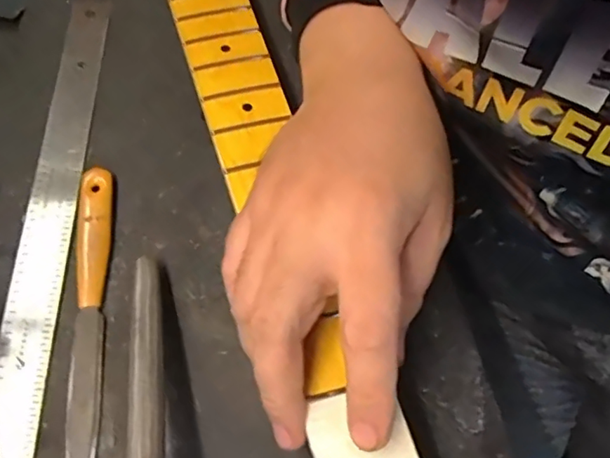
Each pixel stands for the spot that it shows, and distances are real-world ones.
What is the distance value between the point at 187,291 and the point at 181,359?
0.039 metres

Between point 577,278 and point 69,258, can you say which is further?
point 577,278

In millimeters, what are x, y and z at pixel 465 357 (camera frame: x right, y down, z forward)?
(82, 67, 302)

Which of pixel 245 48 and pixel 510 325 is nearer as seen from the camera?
pixel 245 48

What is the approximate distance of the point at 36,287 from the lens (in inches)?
11.35

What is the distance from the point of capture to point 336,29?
30.3 centimetres

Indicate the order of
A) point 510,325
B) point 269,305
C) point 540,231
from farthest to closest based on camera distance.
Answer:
1. point 510,325
2. point 540,231
3. point 269,305

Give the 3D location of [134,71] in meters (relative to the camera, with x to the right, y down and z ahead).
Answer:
(-0.118, -0.108, 0.373)

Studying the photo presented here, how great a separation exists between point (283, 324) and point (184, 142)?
0.167 metres

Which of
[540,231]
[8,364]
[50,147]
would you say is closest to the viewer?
[8,364]

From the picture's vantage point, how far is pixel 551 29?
26.0cm

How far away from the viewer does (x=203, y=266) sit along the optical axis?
309mm

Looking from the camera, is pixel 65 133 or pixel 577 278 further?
pixel 577 278

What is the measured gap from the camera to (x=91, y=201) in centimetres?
31.1

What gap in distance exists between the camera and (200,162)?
0.337 meters

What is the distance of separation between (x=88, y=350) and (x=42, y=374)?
0.025m

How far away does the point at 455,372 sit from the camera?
0.973 feet

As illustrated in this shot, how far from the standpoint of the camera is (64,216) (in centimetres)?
30.9

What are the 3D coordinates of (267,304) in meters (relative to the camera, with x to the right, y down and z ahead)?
(-0.016, 0.031, 0.229)

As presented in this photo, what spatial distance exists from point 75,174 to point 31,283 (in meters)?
0.074

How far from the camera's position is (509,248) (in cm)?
40.2

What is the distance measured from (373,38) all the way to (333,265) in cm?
13.3

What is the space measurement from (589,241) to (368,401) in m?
0.212
